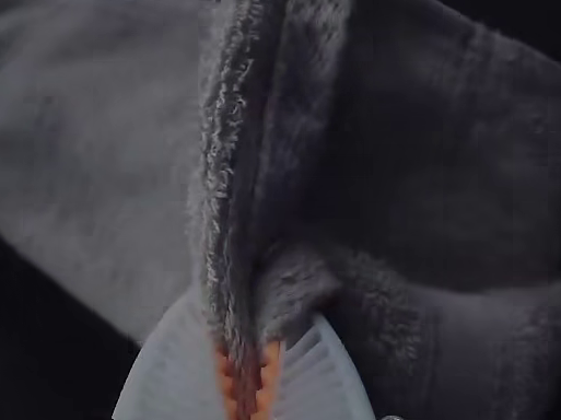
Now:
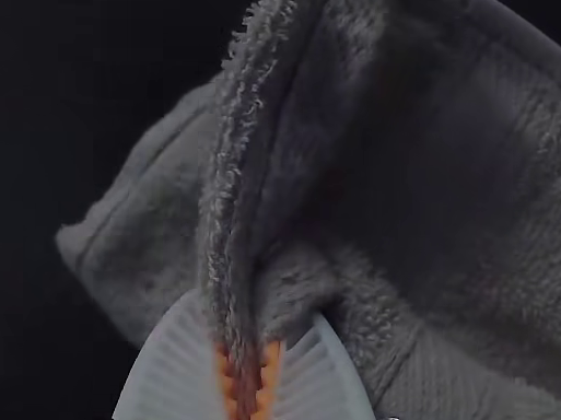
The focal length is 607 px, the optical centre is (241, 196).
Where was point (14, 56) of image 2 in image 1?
out of view
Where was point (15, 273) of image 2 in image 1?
out of view
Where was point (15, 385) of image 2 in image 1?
out of view
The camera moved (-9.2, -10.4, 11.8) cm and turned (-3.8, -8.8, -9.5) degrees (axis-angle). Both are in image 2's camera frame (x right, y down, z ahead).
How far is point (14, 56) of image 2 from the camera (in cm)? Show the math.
Match in image 1: out of view, so can't triangulate
Depth by eye ≈ 29.7 cm
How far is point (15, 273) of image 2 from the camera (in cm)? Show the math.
Match in image 1: out of view, so can't triangulate
Depth by eye ≈ 25.2 cm
